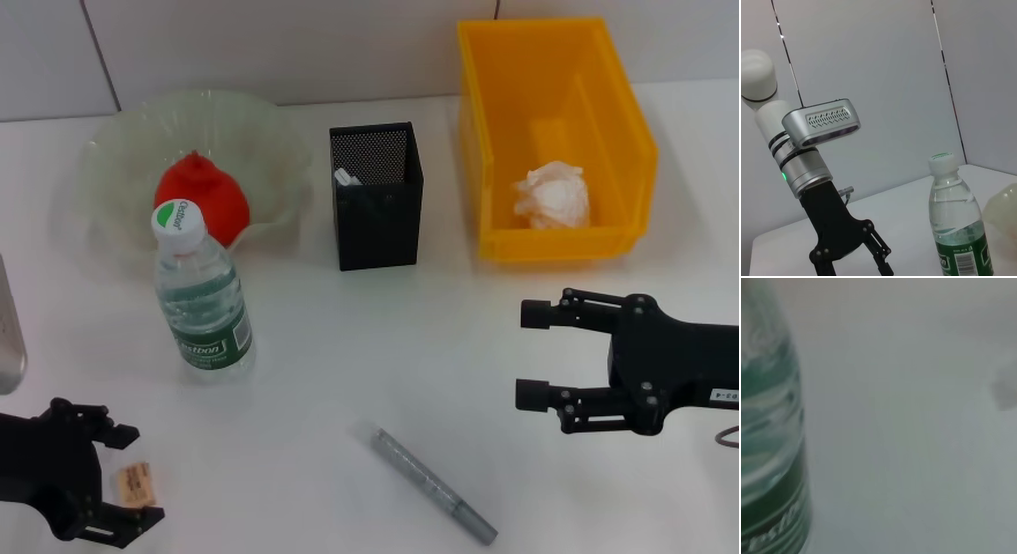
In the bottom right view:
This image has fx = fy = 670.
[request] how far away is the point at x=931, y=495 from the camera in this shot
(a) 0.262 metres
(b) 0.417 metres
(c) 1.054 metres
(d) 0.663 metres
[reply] (a) 0.262 metres
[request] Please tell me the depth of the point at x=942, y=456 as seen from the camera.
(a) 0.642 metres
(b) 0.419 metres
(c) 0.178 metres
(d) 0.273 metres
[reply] (d) 0.273 metres
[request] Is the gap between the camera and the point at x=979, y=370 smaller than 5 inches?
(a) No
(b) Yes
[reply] (a) No
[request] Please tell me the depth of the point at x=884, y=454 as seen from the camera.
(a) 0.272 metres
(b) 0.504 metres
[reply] (a) 0.272 metres
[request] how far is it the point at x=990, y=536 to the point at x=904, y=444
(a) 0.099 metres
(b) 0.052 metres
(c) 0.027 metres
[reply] (b) 0.052 metres
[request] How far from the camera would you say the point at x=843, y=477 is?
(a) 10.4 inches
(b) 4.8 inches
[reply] (a) 10.4 inches
